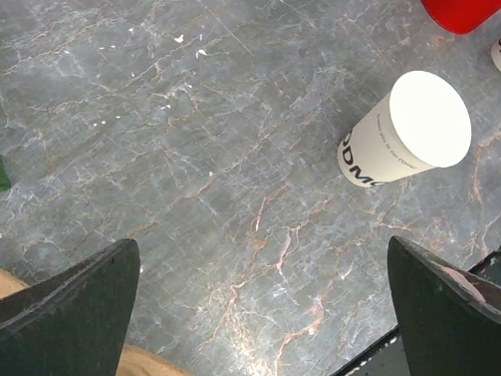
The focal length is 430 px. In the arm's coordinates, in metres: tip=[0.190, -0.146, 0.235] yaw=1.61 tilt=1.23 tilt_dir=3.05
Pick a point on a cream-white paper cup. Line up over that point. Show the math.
Cream-white paper cup: at (410, 136)
Going straight down, the gripper lands at: (162, 297)
Offset right in the image: about 0.176 m
Offset up in the image: about 0.126 m
Image right, in the arm's axes = (cos(yaw), sin(yaw)) = (cos(1.61), sin(1.61)) = (-0.039, 0.999)
Image up, in the arm's axes = (-sin(yaw), cos(yaw)) = (-0.999, -0.039)
Move = offset right * image right + offset up * image up = 0.176 * (-0.039, 0.999) + 0.126 * (-0.999, -0.039) = (-0.133, 0.171) m
Target = tip + move = (0.190, -0.146) + (-0.133, 0.171) = (0.057, 0.025) m
Length of the move = sqrt((-0.133)^2 + 0.171^2) = 0.217 m
Lined up to begin with (within 0.02 m)? 0.217 >= 0.02, so no
